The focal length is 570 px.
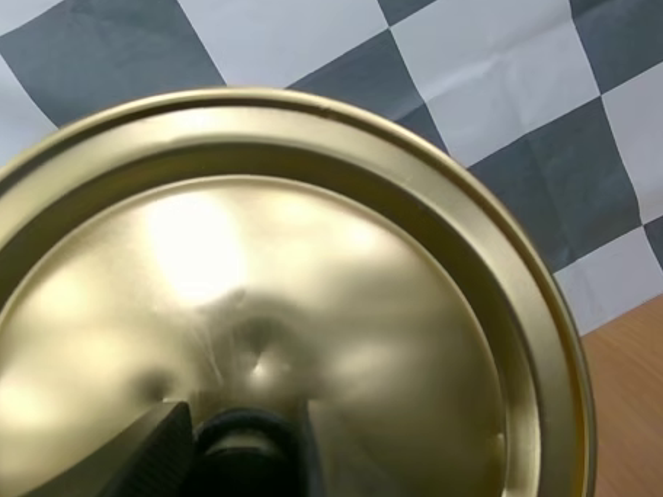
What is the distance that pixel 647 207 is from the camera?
2.017 ft

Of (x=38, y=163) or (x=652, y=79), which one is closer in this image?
(x=38, y=163)

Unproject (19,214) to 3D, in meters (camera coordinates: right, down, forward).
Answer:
(-0.078, -0.009, 0.137)

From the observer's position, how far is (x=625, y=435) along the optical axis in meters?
0.517

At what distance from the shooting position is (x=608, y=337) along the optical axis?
0.619m

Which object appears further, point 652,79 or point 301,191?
point 652,79

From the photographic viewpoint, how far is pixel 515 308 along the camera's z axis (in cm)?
15.0

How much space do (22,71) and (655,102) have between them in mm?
597

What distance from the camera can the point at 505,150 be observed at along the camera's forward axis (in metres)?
0.584

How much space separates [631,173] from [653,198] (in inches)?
1.57

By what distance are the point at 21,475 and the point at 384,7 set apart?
0.495 meters

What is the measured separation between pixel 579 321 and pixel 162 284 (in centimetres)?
59.3

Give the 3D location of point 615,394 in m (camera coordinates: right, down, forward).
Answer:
(0.279, 0.144, 0.557)

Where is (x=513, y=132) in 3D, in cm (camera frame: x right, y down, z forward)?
(18.2, -11.5, 57.9)

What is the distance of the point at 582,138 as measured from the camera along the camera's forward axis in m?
0.586

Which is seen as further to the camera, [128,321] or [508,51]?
[508,51]

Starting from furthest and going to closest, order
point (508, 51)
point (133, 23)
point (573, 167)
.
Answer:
1. point (573, 167)
2. point (508, 51)
3. point (133, 23)

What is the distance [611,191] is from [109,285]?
0.585m

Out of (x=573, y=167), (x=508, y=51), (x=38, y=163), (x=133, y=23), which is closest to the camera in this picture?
(x=38, y=163)

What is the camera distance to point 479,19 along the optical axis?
540mm

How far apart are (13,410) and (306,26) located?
1.508ft

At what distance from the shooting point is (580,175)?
598mm

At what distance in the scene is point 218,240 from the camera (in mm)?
147
